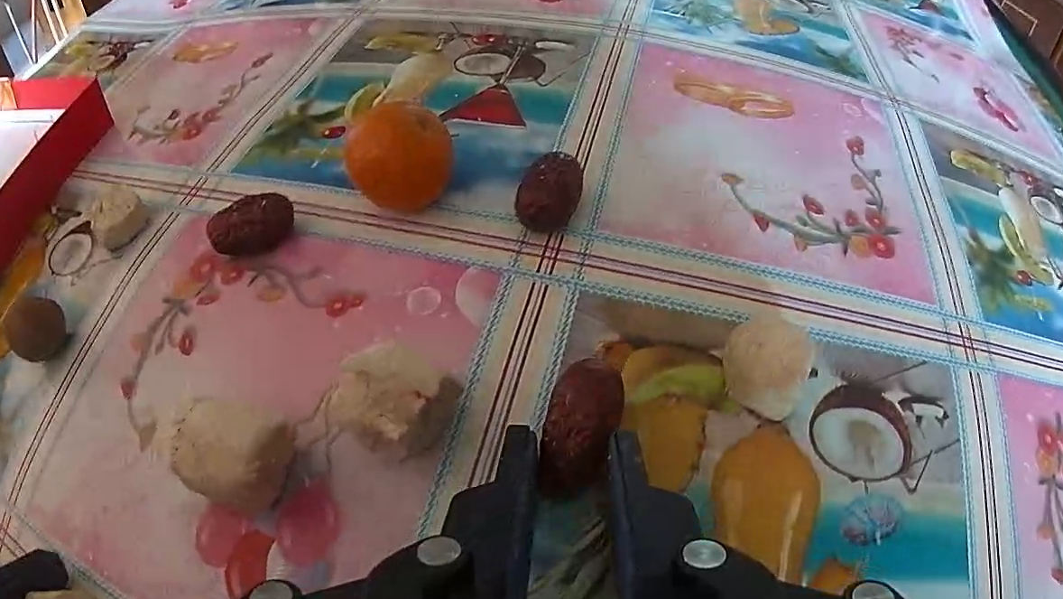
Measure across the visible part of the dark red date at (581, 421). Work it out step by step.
Actual size ≈ 3.4 cm
Edges: (559, 497), (600, 359)
Size in the image = √((600 - 559)² + (497 - 359)²) = 144 px
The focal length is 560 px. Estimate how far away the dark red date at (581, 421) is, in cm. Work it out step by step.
Depth = focal length × actual size / size in the image = 560 × 3.4 / 144 = 13.2 cm
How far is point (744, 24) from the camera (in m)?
0.27
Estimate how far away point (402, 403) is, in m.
0.11
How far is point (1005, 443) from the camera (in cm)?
13.3
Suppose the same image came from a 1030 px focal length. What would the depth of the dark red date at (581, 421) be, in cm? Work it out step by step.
Depth = focal length × actual size / size in the image = 1030 × 3.4 / 144 = 24.3 cm
